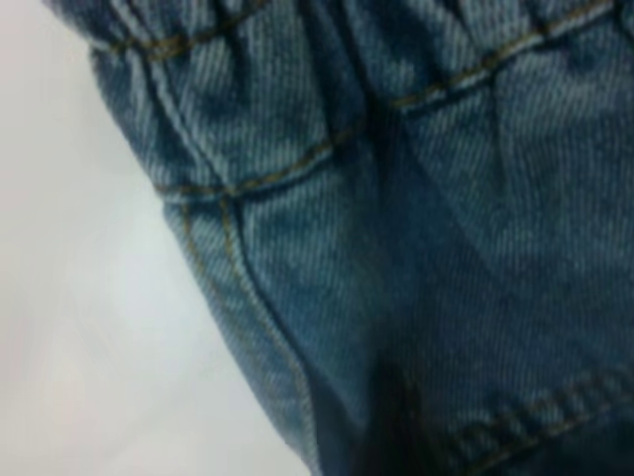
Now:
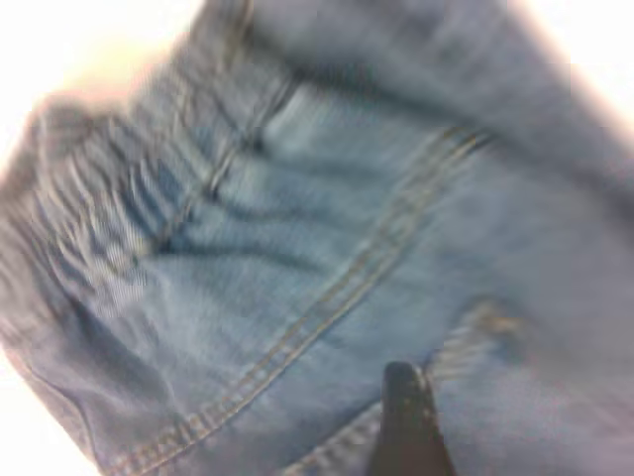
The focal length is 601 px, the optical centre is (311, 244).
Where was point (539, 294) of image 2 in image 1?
out of view
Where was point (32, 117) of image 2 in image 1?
out of view
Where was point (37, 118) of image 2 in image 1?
out of view
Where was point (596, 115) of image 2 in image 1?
out of view
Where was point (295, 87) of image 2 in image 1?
out of view
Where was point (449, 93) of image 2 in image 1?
out of view
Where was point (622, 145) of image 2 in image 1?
out of view
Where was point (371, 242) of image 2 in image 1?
out of view
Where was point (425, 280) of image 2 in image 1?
out of view
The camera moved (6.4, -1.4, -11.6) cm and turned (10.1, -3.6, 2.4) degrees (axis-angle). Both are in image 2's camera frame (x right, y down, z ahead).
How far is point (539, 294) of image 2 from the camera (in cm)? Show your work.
In image 1: out of view, so can't triangulate
Estimated depth ≈ 20.2 cm
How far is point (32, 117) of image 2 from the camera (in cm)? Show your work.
In image 1: out of view, so can't triangulate
Estimated depth ≈ 27.1 cm
